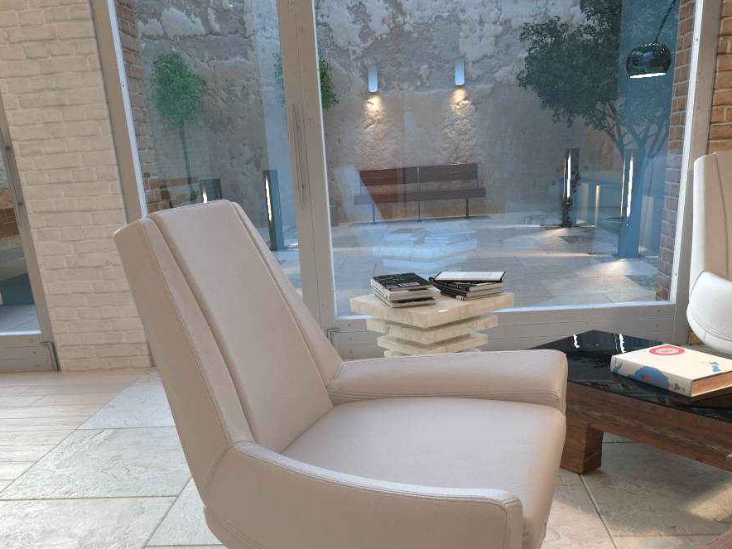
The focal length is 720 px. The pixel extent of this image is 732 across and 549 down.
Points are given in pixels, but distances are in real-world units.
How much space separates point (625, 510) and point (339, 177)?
239 centimetres

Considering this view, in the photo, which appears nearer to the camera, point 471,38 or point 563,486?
point 563,486

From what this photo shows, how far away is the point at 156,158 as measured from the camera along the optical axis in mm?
4029

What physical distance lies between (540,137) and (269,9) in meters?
1.48

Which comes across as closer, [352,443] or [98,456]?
[352,443]

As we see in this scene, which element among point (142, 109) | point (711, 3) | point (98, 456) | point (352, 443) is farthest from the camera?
point (142, 109)

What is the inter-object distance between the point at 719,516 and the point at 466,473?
106 cm

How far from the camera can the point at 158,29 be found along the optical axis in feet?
12.9

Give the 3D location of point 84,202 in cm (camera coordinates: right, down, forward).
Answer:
(-150, -37, 399)

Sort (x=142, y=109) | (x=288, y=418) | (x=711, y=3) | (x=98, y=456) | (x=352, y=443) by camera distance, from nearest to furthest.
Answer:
(x=352, y=443), (x=288, y=418), (x=98, y=456), (x=711, y=3), (x=142, y=109)

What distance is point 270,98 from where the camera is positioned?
394 cm

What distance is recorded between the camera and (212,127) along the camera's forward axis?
157 inches

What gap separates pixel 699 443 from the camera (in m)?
2.05

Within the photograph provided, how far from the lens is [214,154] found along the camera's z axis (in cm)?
401

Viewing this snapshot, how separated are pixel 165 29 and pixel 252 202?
92cm

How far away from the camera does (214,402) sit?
1.55 m

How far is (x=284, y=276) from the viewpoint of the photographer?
2.05 metres

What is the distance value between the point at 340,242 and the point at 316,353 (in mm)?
2046

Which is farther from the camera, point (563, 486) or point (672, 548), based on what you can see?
point (563, 486)

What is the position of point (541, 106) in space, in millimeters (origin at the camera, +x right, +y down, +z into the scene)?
(873, -817, 3866)

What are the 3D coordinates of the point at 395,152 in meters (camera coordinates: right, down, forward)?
(0.15, -0.61, 3.95)

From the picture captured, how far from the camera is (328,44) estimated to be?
12.7 feet

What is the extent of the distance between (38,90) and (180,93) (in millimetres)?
711
